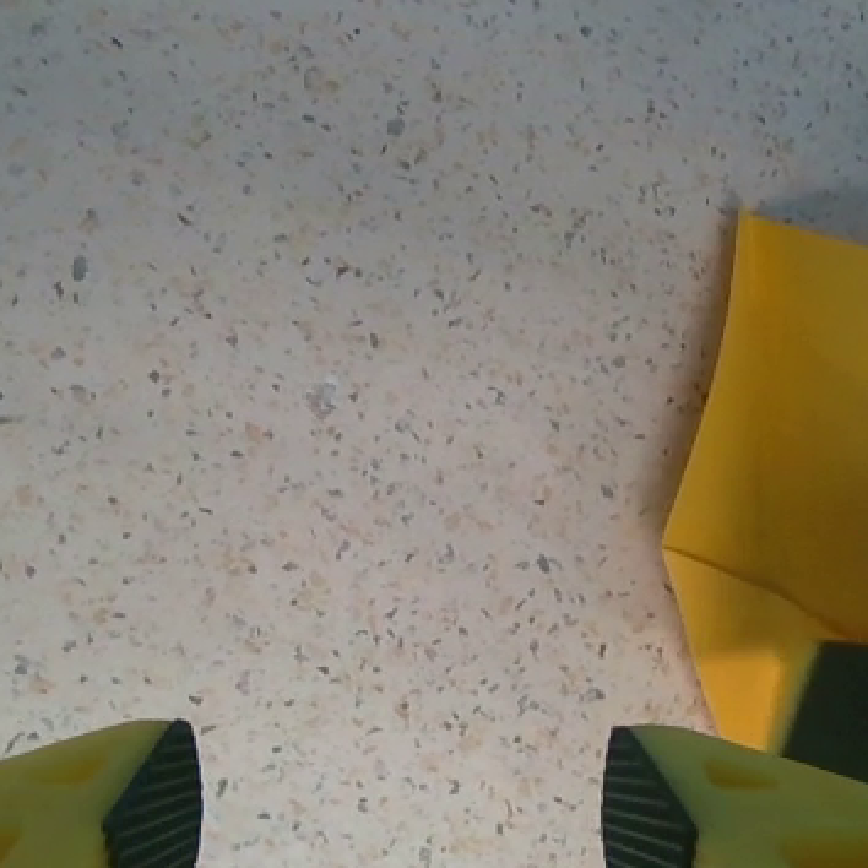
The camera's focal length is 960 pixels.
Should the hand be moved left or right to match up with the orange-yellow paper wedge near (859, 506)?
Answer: Right.
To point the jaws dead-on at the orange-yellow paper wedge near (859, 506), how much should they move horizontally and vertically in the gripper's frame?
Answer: 13.0 cm to the right, 7.1 cm down.
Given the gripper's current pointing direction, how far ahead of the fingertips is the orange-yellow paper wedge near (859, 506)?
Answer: 16.4 cm.
